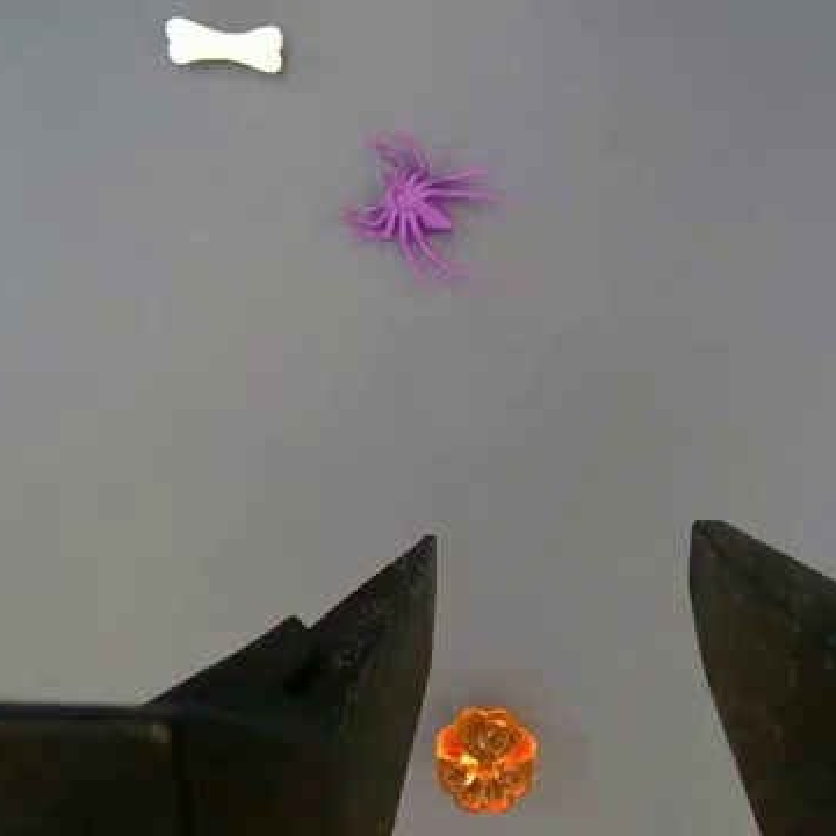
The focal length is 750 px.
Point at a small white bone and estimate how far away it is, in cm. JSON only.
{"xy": [198, 45], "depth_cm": 16.4}
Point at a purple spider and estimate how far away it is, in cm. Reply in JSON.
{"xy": [409, 212], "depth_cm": 16.8}
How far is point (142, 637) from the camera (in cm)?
17.3
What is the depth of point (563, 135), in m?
0.17
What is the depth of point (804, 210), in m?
0.17
